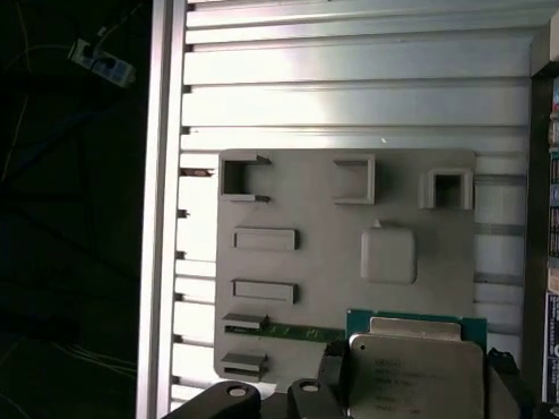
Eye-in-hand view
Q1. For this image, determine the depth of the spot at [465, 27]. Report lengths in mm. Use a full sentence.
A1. The spot at [465, 27] lies at roughly 363 mm from the camera.

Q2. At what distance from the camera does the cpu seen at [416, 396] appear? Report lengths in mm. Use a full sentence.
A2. The estimated depth of the cpu seen at [416, 396] from the camera is 140 mm.

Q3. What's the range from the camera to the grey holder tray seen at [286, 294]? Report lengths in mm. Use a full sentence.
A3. The grey holder tray seen at [286, 294] is at a depth of 380 mm.

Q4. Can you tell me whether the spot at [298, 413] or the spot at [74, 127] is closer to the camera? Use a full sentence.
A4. When the spot at [298, 413] and the spot at [74, 127] are compared by distance to the camera, the closer is the spot at [298, 413].

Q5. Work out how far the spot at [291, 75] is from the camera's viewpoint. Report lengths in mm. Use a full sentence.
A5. The spot at [291, 75] appears at a camera distance of 396 mm.

